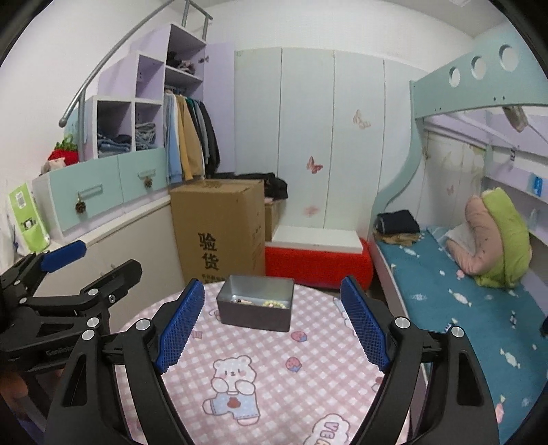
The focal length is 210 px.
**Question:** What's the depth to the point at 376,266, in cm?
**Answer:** about 135.0 cm

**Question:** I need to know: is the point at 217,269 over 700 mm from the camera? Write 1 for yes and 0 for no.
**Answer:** 1

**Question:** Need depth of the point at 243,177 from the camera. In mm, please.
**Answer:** about 1488 mm

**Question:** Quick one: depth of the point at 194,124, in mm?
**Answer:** about 1233 mm

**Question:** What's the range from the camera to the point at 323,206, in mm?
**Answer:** about 1665 mm

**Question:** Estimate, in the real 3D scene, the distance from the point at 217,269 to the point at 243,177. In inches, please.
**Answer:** about 27.2 in

